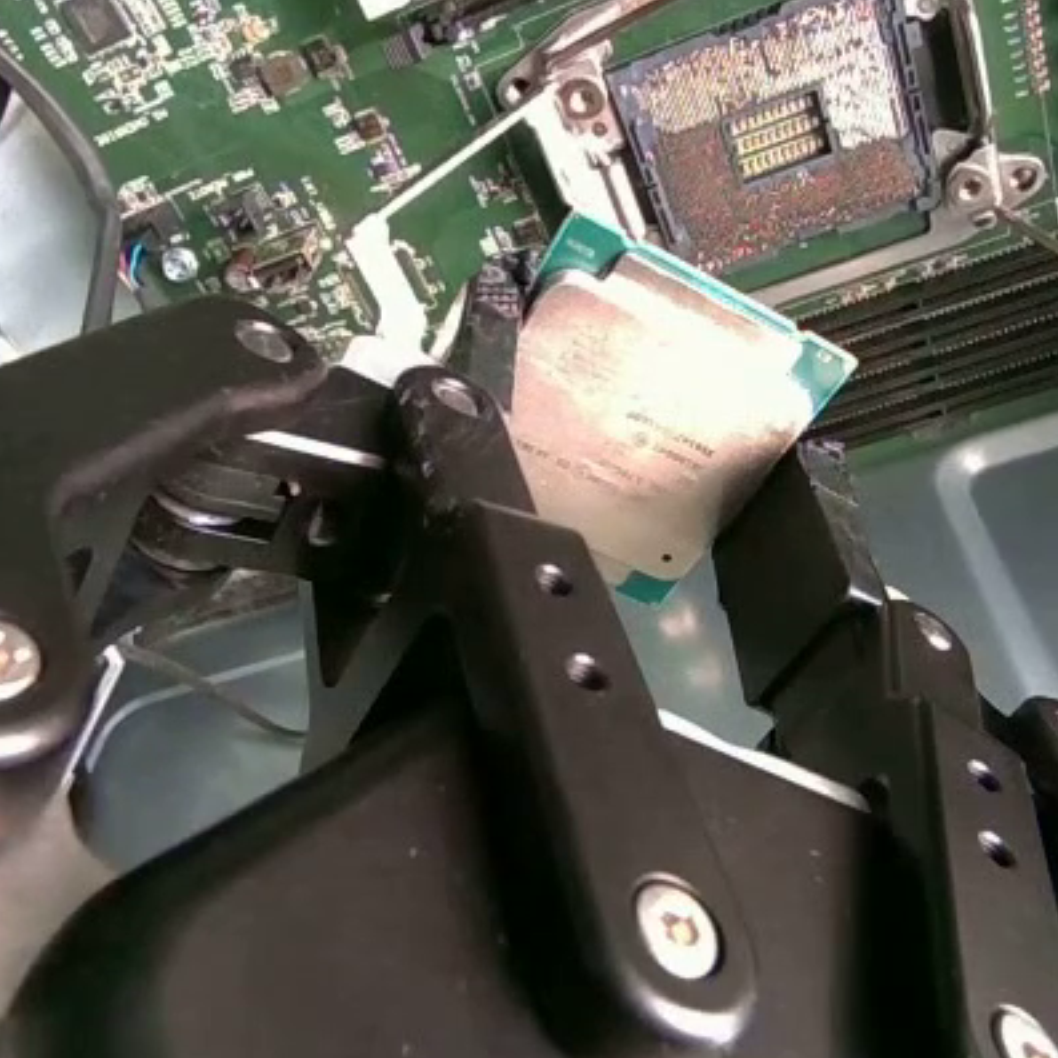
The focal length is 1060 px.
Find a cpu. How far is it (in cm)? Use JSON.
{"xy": [654, 435], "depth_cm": 14.8}
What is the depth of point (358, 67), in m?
0.215
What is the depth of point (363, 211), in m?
0.233
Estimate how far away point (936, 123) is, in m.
0.218
